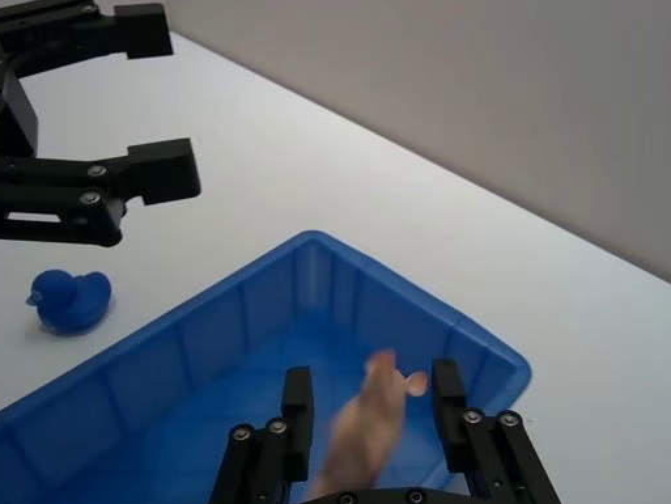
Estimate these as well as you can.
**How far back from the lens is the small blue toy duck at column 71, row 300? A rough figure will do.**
37 centimeters.

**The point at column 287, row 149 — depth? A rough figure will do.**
58 centimeters.

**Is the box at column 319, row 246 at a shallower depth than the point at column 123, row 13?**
No.

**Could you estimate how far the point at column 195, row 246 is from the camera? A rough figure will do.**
46 centimeters.

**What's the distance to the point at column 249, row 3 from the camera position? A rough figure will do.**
70 centimeters.

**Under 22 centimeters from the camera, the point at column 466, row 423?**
Yes.

